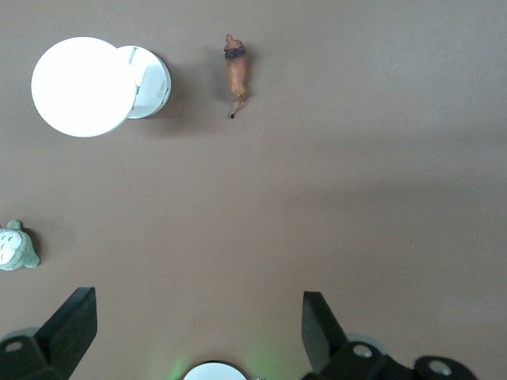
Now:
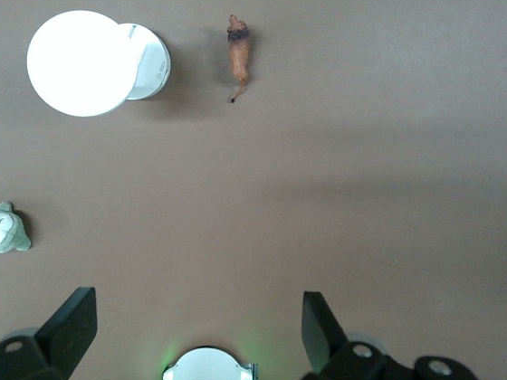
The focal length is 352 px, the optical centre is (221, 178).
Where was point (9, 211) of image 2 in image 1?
[18, 229]
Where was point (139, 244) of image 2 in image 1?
[145, 259]
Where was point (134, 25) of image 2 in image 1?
[135, 48]
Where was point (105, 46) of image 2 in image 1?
[105, 70]
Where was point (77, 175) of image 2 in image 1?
[83, 193]
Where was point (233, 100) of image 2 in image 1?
[232, 116]
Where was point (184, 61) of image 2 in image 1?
[184, 80]
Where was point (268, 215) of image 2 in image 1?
[271, 228]
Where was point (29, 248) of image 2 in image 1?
[37, 265]
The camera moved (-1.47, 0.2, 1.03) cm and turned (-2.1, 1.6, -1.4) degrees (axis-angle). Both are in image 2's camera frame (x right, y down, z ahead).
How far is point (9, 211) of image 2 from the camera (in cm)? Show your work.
In image 1: (18, 229)
Lens distortion: small
With the camera's turn undone = (18, 229) rotated by (2.1, -1.6, 1.4) degrees = (5, 211)
Disparity in x = 5 - 9 = -4 px, too small to triangulate
Depth: about 65.7 cm
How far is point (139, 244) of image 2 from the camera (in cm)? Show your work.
In image 1: (145, 259)
Lens distortion: small
With the camera's turn undone = (145, 259) rotated by (2.1, -1.6, 1.4) degrees = (133, 244)
Disparity in x = 133 - 139 = -6 px, too small to triangulate
Depth: about 67.8 cm
